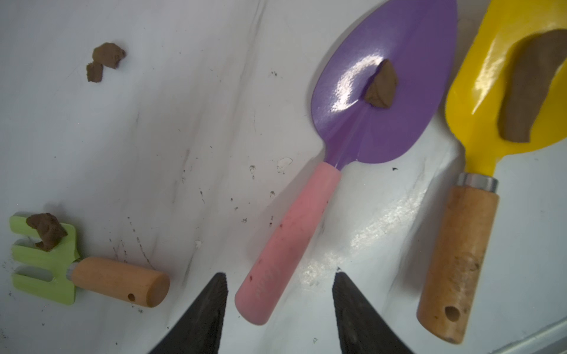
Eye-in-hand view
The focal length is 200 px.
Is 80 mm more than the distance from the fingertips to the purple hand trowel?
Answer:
No.
